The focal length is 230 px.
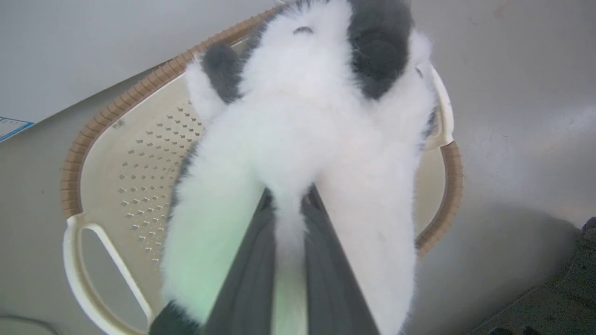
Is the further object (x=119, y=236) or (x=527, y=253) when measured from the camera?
(x=527, y=253)

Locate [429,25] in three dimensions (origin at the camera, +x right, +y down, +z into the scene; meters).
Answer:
(0.229, -0.232, 0.377)

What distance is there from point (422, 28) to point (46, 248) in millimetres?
697

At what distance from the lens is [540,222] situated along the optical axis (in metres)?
0.353

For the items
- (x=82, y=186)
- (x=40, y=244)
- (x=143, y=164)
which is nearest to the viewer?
(x=82, y=186)

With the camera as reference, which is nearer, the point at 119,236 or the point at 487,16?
the point at 119,236

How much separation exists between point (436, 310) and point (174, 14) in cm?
53.1

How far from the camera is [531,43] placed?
0.382 metres

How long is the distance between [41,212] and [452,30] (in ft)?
2.402

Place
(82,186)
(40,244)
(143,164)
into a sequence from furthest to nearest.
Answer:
(40,244) → (143,164) → (82,186)

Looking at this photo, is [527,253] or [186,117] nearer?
[186,117]

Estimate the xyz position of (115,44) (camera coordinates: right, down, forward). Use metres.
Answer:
(-0.206, -0.135, 0.255)

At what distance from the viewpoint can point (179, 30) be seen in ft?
0.904

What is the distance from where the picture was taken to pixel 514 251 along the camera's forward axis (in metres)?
0.347

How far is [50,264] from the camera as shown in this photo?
0.333m

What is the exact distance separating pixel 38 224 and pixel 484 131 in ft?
2.376

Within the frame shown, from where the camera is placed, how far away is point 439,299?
338mm

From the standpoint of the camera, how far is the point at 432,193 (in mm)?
209

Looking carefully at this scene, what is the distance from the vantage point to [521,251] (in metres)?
0.347

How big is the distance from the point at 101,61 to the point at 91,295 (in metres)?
0.268

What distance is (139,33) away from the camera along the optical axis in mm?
255

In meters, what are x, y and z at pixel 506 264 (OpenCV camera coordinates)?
(0.336, 0.162, 0.345)

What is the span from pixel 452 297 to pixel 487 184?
0.186 m
